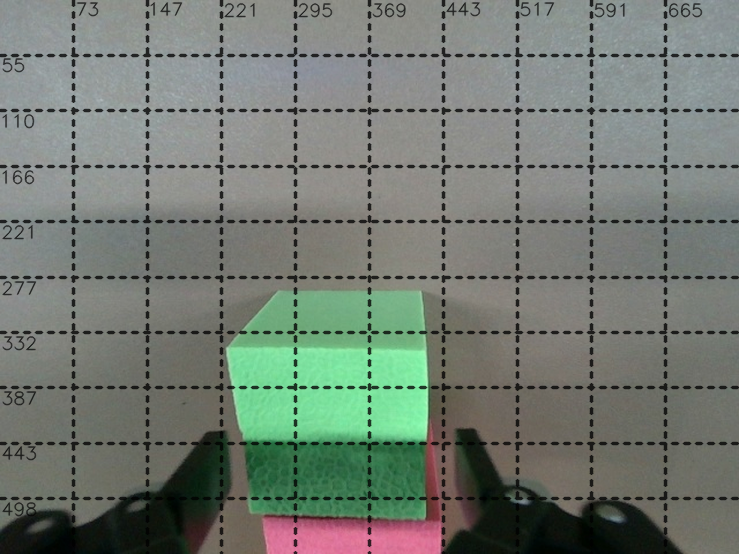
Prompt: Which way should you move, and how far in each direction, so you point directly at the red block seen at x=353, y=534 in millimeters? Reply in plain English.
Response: That's 4 millimeters right and 18 millimeters down.

